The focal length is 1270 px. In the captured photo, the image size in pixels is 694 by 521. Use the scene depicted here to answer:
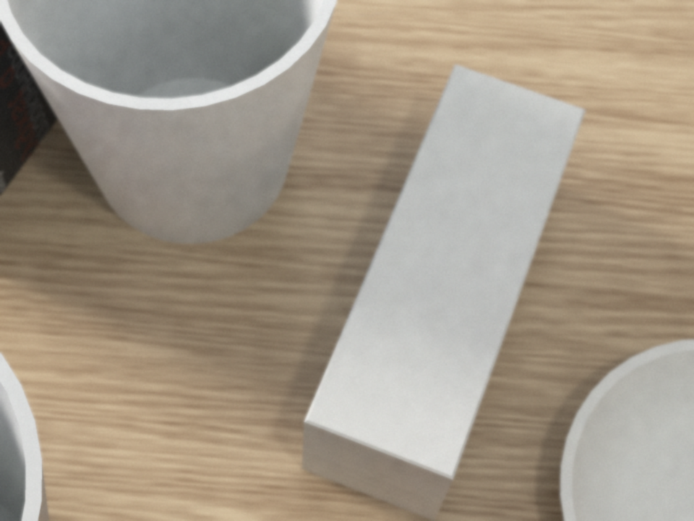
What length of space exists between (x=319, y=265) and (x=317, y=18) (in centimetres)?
9.6

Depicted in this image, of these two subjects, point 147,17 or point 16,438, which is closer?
point 16,438

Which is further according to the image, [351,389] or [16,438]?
[351,389]

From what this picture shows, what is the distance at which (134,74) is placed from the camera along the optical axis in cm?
38.3

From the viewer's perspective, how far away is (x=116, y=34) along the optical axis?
0.365m

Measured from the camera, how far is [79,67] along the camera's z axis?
35.5cm

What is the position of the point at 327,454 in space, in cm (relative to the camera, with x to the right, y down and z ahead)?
(-0.5, 5.0, 32.6)

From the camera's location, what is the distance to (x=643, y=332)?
0.369m

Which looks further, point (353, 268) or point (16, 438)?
point (353, 268)

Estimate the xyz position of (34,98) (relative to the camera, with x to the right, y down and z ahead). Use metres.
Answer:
(-0.091, -0.047, 0.368)

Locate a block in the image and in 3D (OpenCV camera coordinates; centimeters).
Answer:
(440,294), at (2.4, 0.9, 32.5)

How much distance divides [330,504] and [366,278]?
6.5 centimetres

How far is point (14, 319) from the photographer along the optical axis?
36.2cm

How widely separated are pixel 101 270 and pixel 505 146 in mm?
122

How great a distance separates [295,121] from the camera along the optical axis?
0.333 metres

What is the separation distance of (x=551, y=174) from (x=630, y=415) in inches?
2.74

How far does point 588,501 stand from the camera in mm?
335

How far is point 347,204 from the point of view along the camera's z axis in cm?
38.3
